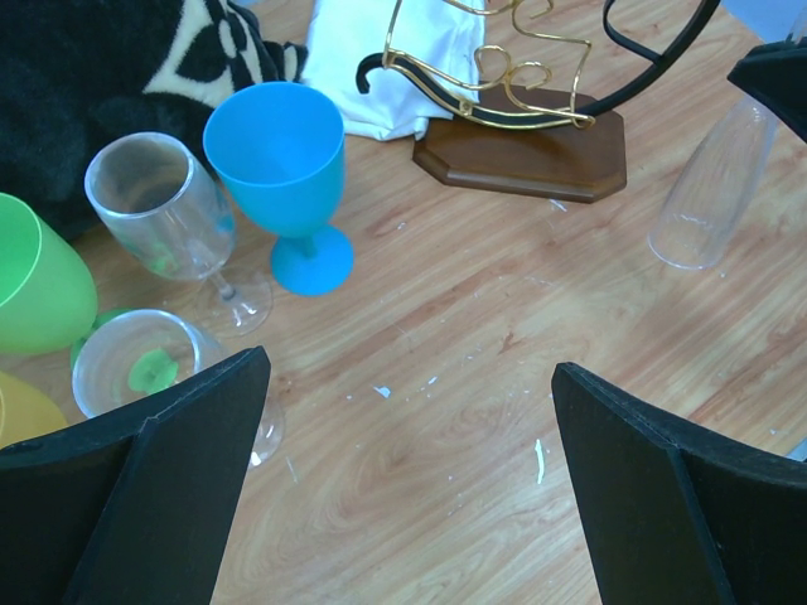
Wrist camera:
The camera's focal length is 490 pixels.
Which direction, left or right, aligns the end effector with the blue cup at (272, 139)?
Options: left | right
left
How far off are the gripper fingertips from the green cup at (48, 299)?
Options: 1550 mm | 830 mm | 238 mm | 444 mm
238 mm
Let me know the depth of the blue cup at (272, 139).
Options: 171 mm | 344 mm
344 mm
